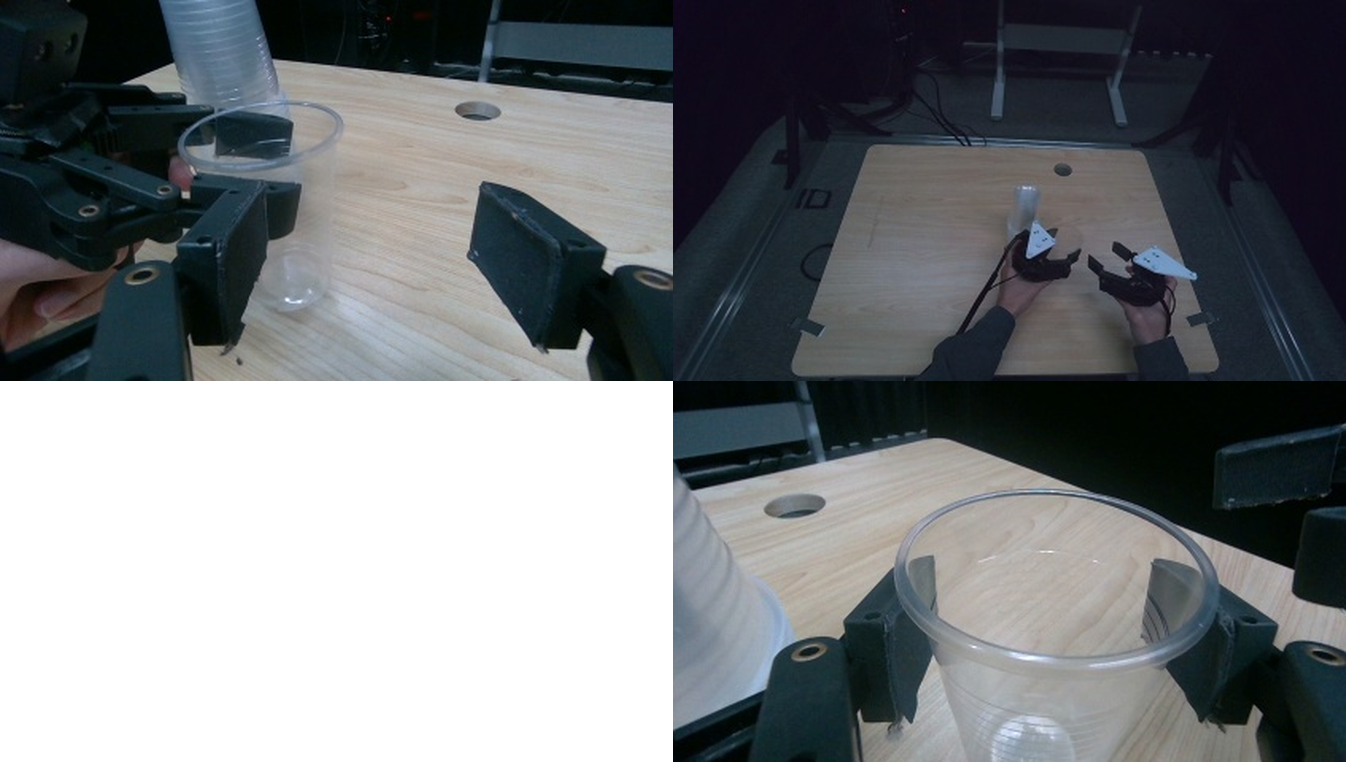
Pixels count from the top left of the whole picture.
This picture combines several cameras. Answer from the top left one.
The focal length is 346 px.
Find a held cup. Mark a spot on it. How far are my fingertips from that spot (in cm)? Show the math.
Where the fingertips would meet: at (363, 210), depth ≈ 11.2 cm
Held cup: at (313, 210), depth ≈ 16.0 cm
Forward = object depth - fingertip depth = 16.0 - 11.2 = 4.8 cm
Right of the fingertips ≈ -1.9 cm
Down from the fingertips ≈ 0.3 cm
Straight-line distance = √(forward² + right² + down²) = √(4.8² + (-1.9)² + 0.3²) = 5.2 cm
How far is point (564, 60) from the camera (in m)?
1.403
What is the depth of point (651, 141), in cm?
31.7
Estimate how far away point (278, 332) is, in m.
0.199
